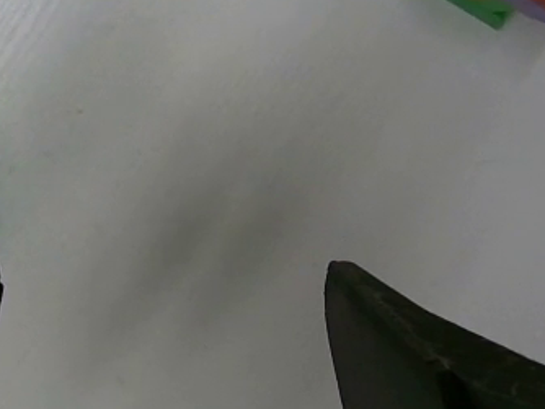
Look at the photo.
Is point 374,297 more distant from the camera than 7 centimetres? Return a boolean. True
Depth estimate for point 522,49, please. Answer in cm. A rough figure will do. Approximately 33 centimetres
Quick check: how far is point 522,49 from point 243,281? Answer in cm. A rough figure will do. Approximately 18 centimetres
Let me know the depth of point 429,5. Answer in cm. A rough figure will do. Approximately 31 centimetres
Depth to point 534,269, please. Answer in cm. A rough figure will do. Approximately 36 centimetres
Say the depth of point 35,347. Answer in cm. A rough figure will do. Approximately 31 centimetres
